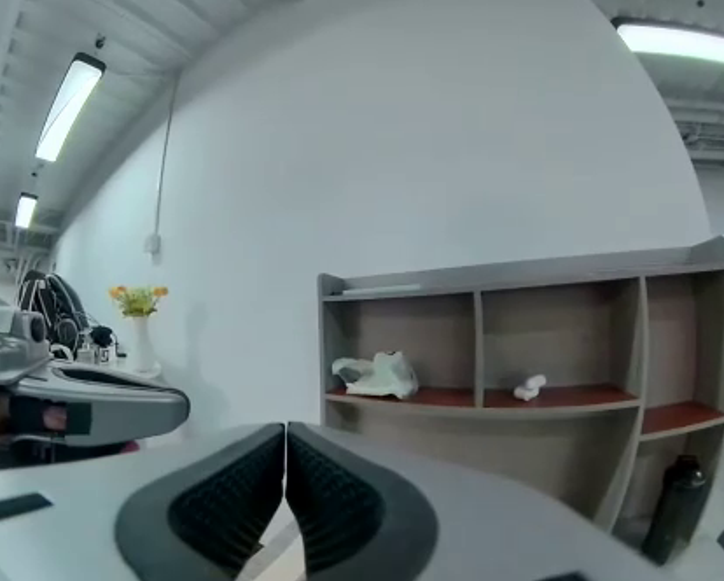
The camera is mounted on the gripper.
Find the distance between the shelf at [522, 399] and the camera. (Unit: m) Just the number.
0.47
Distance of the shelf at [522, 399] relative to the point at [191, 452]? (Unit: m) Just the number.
0.57
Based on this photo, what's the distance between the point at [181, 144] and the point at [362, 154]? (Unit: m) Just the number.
1.06
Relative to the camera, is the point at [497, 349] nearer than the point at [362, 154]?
Yes.
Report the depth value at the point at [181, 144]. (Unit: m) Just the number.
1.06
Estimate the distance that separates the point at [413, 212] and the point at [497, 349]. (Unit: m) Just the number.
0.37
